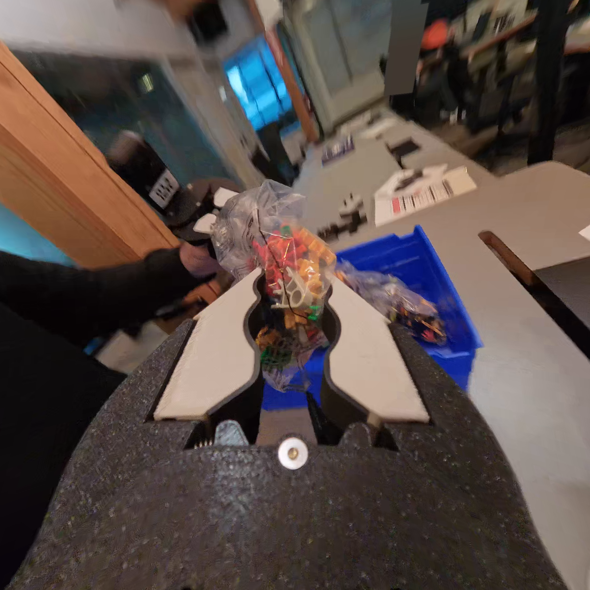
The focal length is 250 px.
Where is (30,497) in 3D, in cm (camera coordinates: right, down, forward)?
(-28.9, 22.1, 27.0)

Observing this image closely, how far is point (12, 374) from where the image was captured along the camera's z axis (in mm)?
295

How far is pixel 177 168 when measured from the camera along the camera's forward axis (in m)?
3.21

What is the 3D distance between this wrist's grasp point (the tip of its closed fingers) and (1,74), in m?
0.77

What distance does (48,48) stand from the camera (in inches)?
77.33

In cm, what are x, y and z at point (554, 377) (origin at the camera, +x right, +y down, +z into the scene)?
(25.7, 8.2, 24.5)

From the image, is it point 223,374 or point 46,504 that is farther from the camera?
point 46,504

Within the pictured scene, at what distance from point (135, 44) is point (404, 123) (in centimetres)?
337.8

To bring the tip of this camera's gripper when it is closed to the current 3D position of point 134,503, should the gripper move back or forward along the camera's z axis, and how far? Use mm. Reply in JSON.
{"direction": "back", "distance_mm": 108}

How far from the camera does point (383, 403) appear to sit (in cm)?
6.6

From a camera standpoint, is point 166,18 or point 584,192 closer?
point 584,192

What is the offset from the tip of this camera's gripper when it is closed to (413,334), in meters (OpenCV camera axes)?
(0.158, 0.068, 0.178)

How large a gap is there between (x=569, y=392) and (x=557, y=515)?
4.15 inches

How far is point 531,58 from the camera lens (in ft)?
5.83

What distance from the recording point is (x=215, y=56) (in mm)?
4808

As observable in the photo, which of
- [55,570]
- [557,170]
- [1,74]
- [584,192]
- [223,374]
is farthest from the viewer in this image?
[1,74]

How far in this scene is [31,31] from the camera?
1.88 meters

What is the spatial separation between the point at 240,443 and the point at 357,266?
375mm

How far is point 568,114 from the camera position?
2160 mm

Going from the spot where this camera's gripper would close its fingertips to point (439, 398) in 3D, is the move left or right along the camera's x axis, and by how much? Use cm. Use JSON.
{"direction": "right", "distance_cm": 3.8}

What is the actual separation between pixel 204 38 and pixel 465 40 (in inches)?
171.20

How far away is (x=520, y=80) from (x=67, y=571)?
3225 millimetres

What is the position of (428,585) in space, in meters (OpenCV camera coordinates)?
(0.020, 0.043, 0.036)

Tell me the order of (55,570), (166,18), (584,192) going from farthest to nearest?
(166,18) > (584,192) > (55,570)

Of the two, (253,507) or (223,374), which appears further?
(223,374)

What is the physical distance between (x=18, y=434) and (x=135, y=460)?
382 millimetres

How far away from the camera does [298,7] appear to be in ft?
15.82
